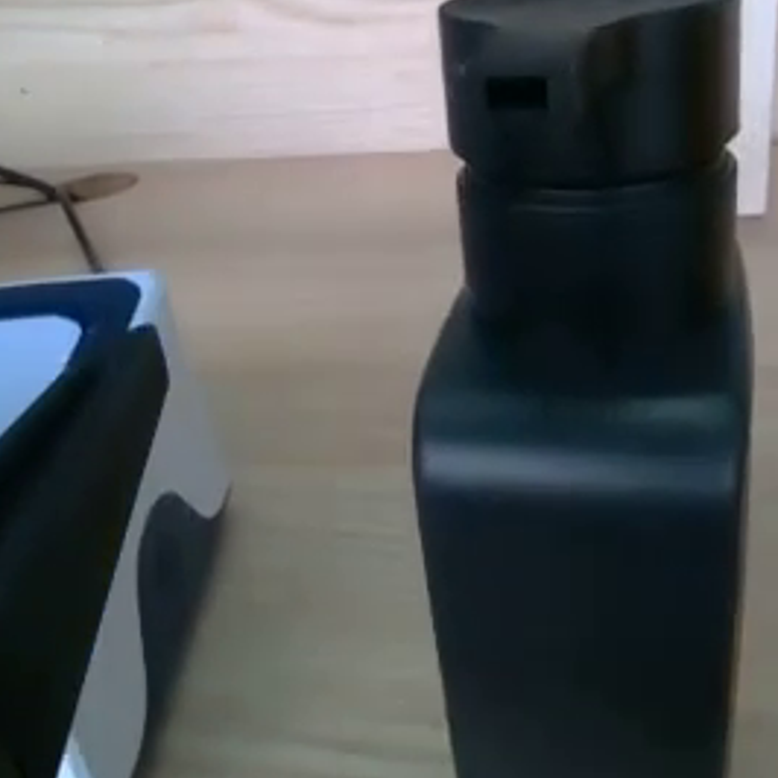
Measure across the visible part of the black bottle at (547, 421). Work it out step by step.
Physical size: about 3.4 cm
Opposite edges: (413, 421), (750, 421)
Size in the image = 750 - 413 = 337 px
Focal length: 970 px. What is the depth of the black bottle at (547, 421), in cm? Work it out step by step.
Distance = focal length * physical size / size in the image = 970 * 3.4 / 337 = 9.8 cm
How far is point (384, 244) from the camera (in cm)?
41.6
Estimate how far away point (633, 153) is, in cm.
9.3
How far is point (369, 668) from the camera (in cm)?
21.3
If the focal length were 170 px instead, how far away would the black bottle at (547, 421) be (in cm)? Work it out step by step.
Distance = focal length * physical size / size in the image = 170 * 3.4 / 337 = 1.7 cm
